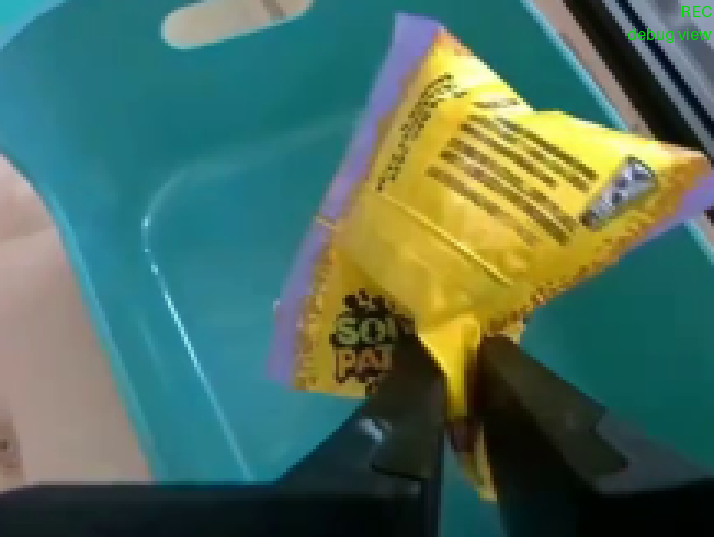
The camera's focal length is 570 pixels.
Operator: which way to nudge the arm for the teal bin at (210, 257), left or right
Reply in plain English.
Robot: Left.
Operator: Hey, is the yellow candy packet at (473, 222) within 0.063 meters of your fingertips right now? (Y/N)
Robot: Y
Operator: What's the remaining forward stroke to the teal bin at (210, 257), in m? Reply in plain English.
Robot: About 0.093 meters along the axis.
